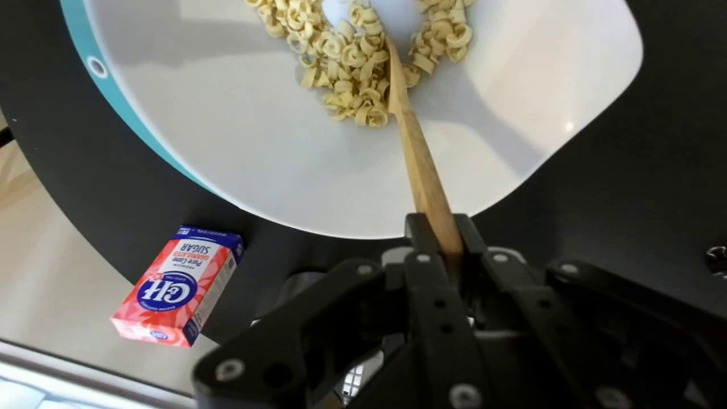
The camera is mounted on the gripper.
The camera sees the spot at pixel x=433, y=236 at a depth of 15 cm.
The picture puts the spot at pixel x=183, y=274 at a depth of 55 cm.
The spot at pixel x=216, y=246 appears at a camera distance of 59 cm.
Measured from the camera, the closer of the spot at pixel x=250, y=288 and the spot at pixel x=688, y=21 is the spot at pixel x=688, y=21.
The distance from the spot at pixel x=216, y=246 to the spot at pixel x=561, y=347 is 57 cm.
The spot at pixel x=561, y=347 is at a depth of 8 cm.
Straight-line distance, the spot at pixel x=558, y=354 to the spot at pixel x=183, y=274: 55 cm.
